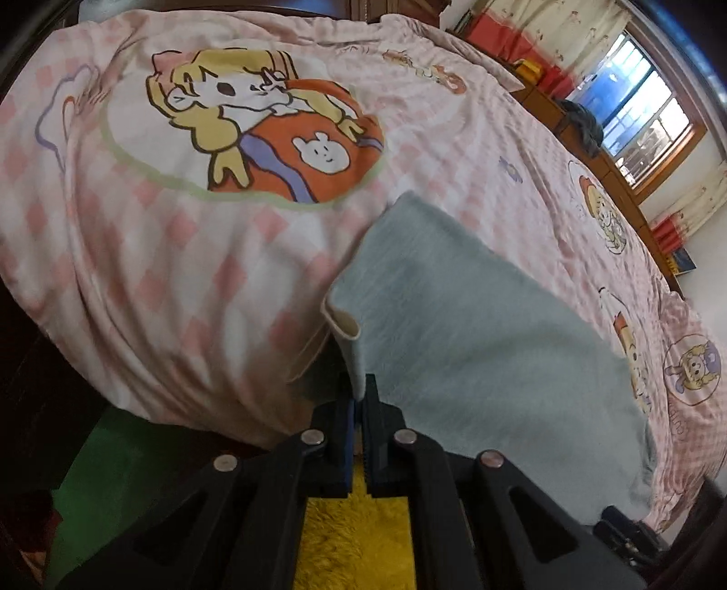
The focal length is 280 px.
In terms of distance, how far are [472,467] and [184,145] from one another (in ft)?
0.685

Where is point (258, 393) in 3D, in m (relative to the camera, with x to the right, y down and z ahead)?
(-0.046, 0.041, 0.127)

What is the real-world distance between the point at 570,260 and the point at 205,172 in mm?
423

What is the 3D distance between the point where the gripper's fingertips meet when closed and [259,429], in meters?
0.065

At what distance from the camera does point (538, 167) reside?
0.450 metres

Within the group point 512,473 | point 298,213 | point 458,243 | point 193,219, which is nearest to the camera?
point 512,473

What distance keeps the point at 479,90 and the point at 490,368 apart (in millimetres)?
809

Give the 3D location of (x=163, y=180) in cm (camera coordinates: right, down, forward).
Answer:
(-10.3, -7.1, 11.4)

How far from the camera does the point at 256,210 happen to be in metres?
0.128

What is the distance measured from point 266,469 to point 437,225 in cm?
16.0

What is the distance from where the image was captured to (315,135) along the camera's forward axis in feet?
0.579

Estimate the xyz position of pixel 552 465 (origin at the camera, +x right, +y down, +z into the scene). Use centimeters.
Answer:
(13.9, 10.8, 13.3)

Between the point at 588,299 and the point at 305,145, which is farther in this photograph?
the point at 588,299

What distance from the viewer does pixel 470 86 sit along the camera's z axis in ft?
1.701

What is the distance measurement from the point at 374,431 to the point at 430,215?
136 millimetres

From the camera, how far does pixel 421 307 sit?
0.461ft

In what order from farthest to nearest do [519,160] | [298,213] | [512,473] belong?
1. [519,160]
2. [298,213]
3. [512,473]

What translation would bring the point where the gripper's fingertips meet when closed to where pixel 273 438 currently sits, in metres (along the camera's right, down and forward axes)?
(-0.046, 0.041, 0.017)

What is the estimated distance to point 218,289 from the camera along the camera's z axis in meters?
0.118

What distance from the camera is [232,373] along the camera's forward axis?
0.402 feet

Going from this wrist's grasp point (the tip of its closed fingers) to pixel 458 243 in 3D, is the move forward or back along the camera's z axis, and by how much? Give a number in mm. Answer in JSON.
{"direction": "forward", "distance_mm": 35}

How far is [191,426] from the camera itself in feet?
0.559

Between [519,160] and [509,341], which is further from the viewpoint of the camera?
[519,160]

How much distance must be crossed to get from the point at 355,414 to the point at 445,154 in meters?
0.273

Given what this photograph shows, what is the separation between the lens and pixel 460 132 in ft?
1.047

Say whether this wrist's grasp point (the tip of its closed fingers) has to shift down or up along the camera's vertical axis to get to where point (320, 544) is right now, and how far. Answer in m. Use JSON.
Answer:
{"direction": "down", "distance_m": 0.079}

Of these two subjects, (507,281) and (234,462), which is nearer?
(234,462)
